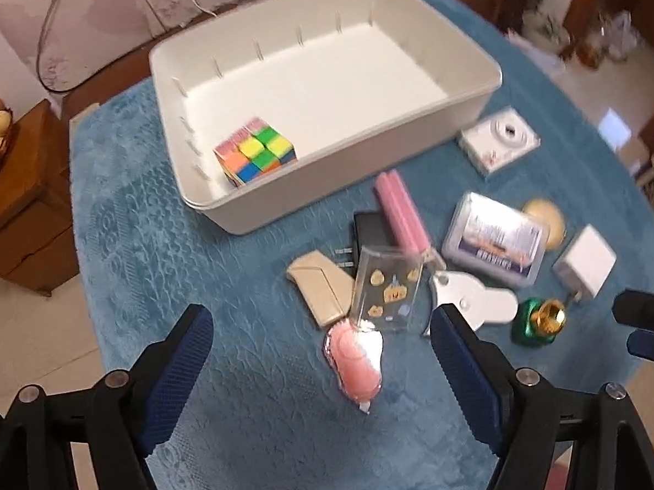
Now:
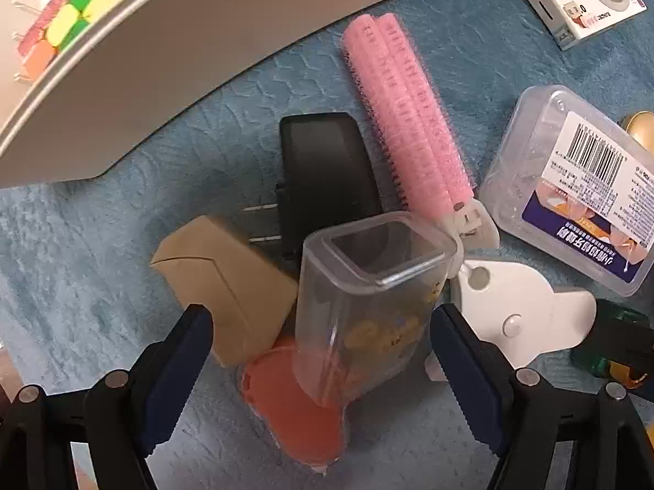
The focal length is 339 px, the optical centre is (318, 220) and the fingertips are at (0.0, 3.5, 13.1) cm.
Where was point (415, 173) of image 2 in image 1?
[403, 238]
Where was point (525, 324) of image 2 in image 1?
[471, 303]
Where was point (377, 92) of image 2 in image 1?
[388, 205]
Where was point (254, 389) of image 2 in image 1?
[333, 344]
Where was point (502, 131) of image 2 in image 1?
[450, 219]
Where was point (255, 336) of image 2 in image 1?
[339, 309]
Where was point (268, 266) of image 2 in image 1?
[348, 276]
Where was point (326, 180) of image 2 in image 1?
[373, 238]
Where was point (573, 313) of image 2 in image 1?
[503, 302]
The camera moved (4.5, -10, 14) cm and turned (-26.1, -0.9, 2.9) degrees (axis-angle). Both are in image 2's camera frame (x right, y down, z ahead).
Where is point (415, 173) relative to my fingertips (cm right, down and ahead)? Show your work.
Same point in image 1: (403, 238)
Lens distortion: small
Without the rotation = (403, 238) rotated by (26.1, 0.9, -2.9) degrees = (413, 70)
Parallax in y = 70 - 173 = -103 px
Pixels from centre = 70 - 220 = -150 px
Depth = (focal length * move down - pixels from centre * move ahead) / parallax = (339 * (-10) - (-150) * 14) / (-103) = (-3390 - (-2100)) / (-103) = -1290 / (-103) = 12.5 cm
Right of the camera = (x - centre x) * depth / focal length = (415 - 318) * 12.5 / 339 = 3.6 cm
Down from the camera = (y - centre y) * depth / focal length = (173 - 220) * 12.5 / 339 = -1.7 cm
Offset = (right, down, depth) - fingertips = (3.6, -1.7, 12.5) - (0.0, 3.5, 13.1) = (3.6, -5.2, -0.6) cm
Between the fingers? no
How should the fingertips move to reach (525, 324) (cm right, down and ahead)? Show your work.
Same point in image 1: (471, 303)
Lens distortion: large, but it mostly cancels out here
Without the rotation = (471, 303) rotated by (26.1, 0.9, -2.9) degrees = (477, 138)
Parallax in y = 138 - 324 = -186 px
Pixels from centre = 138 - 220 = -82 px
Depth = (focal length * move down - pixels from centre * move ahead) / parallax = (339 * (-10) - (-82) * 14) / (-186) = (-3390 - (-1148)) / (-186) = -2242 / (-186) = 12.1 cm
Right of the camera ~ 8.9 cm
Down from the camera ~ 4.5 cm
Offset = (right, down, depth) - fingertips = (8.9, 4.5, 12.1) - (0.0, 3.5, 13.1) = (8.9, 1.0, -1.0) cm
Between the fingers? no
